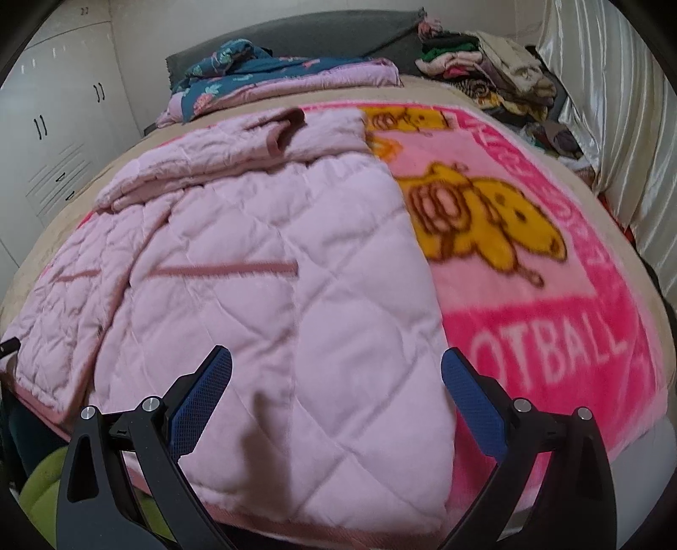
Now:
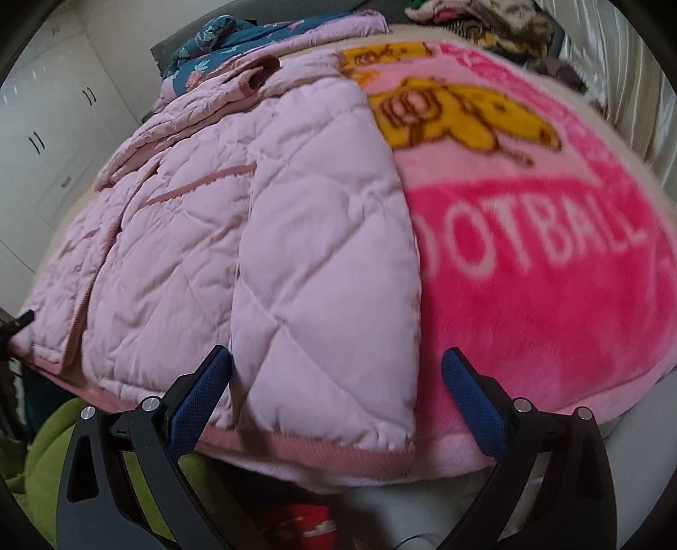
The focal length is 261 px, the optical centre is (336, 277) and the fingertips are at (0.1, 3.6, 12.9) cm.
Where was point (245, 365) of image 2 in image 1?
[310, 479]
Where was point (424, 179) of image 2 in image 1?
[455, 302]
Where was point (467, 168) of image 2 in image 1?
[491, 290]
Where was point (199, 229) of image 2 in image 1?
[243, 336]
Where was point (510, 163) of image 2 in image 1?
[525, 283]
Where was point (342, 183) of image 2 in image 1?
[394, 316]
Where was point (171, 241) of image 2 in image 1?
[207, 338]
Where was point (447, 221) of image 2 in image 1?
[473, 350]
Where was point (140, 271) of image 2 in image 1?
[172, 364]
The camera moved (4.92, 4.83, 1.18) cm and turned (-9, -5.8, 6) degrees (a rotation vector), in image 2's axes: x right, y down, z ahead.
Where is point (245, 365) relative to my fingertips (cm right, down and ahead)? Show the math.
Same point in image 1: (310, 479)
Lens distortion: noticeable, but triangulation still works here
Corrected for the turn = (310, 479) rotated by (9, 5.8, -6) degrees = (355, 420)
Parallax in x = 355 - 245 = 110 px
Pixels from centre = 355 - 336 = 19 px
Depth = (focal length · move right - pixels from centre · move ahead) / parallax = (261 · 4.92 - 19 · 1.18) / 110 = (1284.12 - 22.42) / 110 = 1261.7 / 110 = 11.5 cm
Right of the camera ≈ -4.4 cm
Down from the camera ≈ 4.2 cm
From the fingertips = (right, down, depth) - fingertips = (-4.4, 4.2, 11.5) - (0.1, 3.6, 12.9) = (-4.5, 0.6, -1.4) cm
Would closing now pinch that exact spot? maybe
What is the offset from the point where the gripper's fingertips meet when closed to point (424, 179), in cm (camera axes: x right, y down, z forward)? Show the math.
Same point in image 1: (455, 302)
Lens distortion: too large to triangulate
Estimated depth ≈ 16.2 cm
Right of the camera ≈ 6.0 cm
Down from the camera ≈ -6.7 cm
From the fingertips = (right, down, depth) - fingertips = (6.0, -6.7, 16.2) - (0.1, 3.6, 12.9) = (5.9, -10.3, 3.3) cm
Would closing now pinch that exact spot? no
